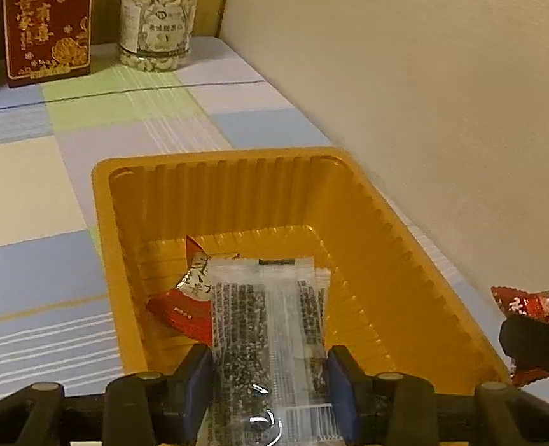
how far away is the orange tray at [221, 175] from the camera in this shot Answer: Maybe 36.0 cm.
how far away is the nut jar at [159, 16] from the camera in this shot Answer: Maybe 52.4 cm.
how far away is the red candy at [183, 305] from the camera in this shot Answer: Maybe 30.0 cm.
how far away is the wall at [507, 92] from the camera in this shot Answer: Maybe 34.3 cm.
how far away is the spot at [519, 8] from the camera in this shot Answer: Maybe 31.3 cm.
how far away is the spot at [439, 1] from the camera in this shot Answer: Maybe 37.5 cm.
